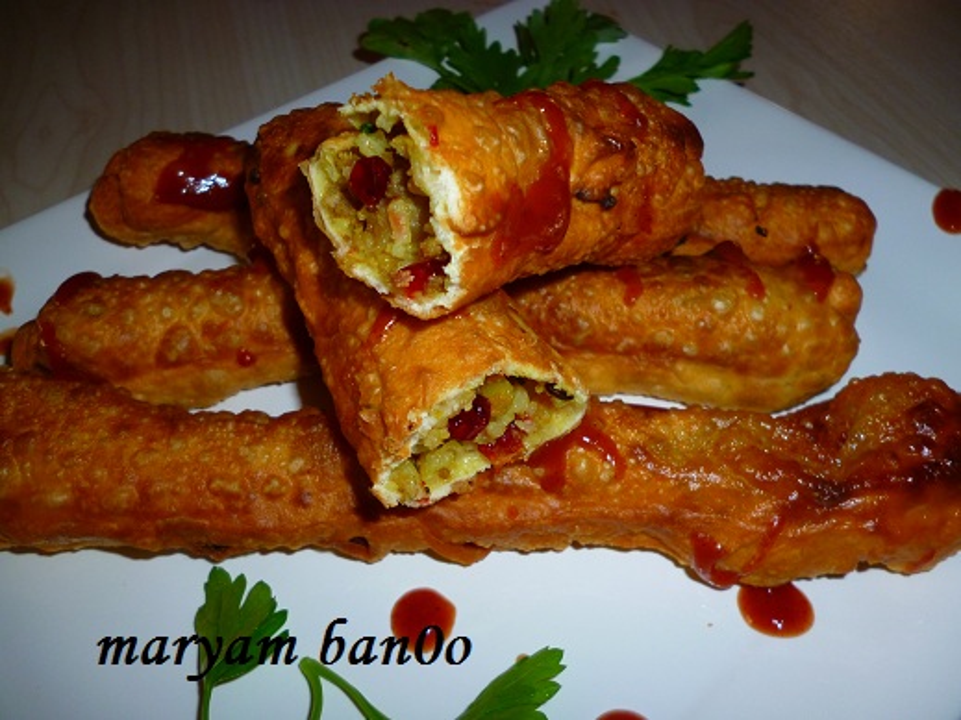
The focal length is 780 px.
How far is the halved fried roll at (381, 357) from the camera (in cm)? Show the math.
Opposite edges: (306, 110), (488, 471)
Physical size ≈ 11.2 cm
Apparent size = √((488 − 306)² + (471 − 110)²) = 404 px
Distance = focal length × physical size ÷ apparent size = 780 × 11.2 ÷ 404 = 21.6 cm
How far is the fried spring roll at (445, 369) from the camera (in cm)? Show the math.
Opposite edges: (309, 108), (485, 472)
Physical size ≈ 11.2 cm
Apparent size = √((485 − 309)² + (472 − 108)²) = 404 px
Distance = focal length × physical size ÷ apparent size = 780 × 11.2 ÷ 404 = 21.6 cm
